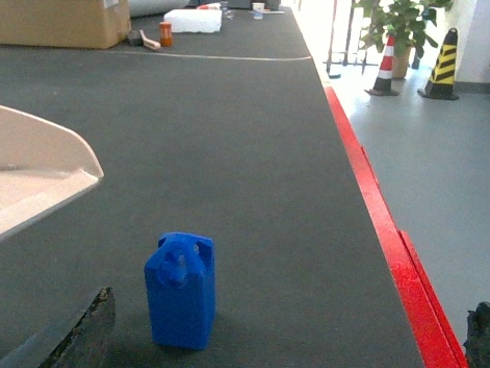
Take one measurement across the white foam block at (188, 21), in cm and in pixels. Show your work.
True size ~ 24.4 cm
Edges: (165, 21), (221, 21)
Size in pixels = 221 - 165 = 56 px
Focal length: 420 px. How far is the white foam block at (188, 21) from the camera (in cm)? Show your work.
Distance from the camera = focal length * true size / size in pixels = 420 * 24.4 / 56 = 183.0 cm
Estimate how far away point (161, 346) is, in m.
0.341
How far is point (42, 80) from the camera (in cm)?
107.6
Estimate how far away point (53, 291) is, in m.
0.397
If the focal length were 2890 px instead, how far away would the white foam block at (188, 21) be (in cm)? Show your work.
Distance from the camera = focal length * true size / size in pixels = 2890 * 24.4 / 56 = 1259.2 cm
